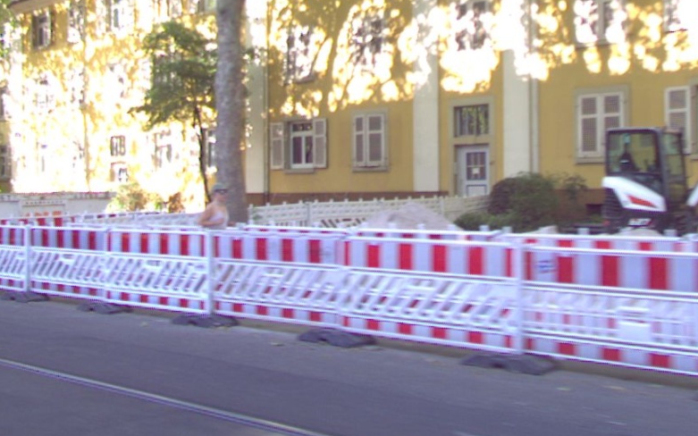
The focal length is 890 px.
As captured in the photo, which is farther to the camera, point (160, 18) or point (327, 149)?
point (160, 18)

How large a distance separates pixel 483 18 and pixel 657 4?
4.91 m

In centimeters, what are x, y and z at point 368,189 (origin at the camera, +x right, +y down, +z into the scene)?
(61, -86, 2800)

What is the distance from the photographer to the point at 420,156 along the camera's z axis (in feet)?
86.8

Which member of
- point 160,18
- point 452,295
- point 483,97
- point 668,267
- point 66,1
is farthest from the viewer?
point 66,1

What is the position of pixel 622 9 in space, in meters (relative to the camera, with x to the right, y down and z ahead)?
(6.89, -5.11, 22.33)

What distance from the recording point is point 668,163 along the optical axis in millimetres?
16079

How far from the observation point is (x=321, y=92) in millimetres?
29178

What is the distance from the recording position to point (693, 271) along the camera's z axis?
6.78 meters

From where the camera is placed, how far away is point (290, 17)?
98.7ft

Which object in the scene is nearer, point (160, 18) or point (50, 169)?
point (160, 18)

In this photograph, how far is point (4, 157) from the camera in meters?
44.4

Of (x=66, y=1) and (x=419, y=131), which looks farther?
(x=66, y=1)

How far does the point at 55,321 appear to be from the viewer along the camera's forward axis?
35.2 ft

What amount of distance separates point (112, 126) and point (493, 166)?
61.5 feet

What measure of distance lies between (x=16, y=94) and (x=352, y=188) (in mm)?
21578

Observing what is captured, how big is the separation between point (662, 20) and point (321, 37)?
449 inches

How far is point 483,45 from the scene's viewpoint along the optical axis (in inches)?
987

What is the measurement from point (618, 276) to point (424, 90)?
1950cm

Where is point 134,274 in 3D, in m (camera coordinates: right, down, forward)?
(-3.34, 0.84, 13.86)

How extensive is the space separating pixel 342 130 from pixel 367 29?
3229 mm

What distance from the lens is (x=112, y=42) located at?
36900 mm

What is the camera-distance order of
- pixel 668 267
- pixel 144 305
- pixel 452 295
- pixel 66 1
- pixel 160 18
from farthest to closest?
1. pixel 66 1
2. pixel 160 18
3. pixel 144 305
4. pixel 452 295
5. pixel 668 267
